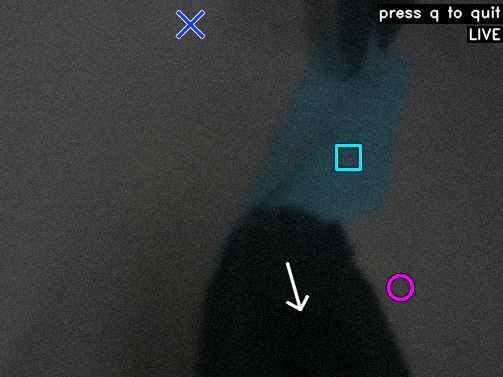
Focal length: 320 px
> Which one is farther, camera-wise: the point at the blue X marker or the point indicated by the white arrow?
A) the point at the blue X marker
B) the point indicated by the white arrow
A) the point at the blue X marker
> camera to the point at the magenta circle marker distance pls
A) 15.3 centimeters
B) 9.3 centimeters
B) 9.3 centimeters
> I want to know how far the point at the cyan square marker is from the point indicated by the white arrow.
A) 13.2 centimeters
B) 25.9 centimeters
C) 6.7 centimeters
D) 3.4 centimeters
C) 6.7 centimeters
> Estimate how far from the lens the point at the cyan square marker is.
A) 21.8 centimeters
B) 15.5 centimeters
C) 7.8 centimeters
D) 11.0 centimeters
D) 11.0 centimeters
